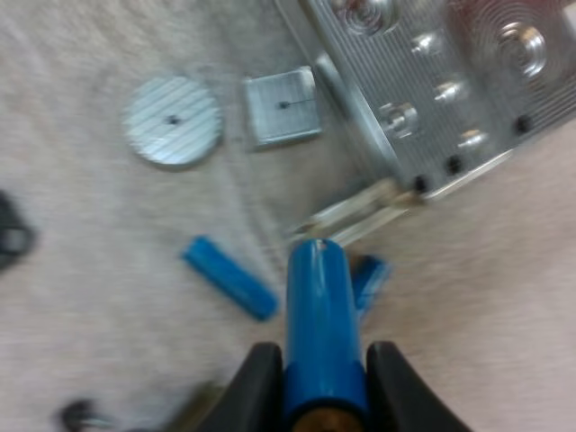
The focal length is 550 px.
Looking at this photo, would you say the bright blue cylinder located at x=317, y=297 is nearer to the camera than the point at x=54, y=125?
Yes.
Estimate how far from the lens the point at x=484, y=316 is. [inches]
It's 14.3 in away.
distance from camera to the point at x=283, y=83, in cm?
Estimated at 31.6 cm.
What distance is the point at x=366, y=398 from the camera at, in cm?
Its depth is about 9.9 cm.
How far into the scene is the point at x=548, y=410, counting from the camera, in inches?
Its depth is about 14.6 in.
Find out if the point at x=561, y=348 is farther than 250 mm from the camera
Yes.
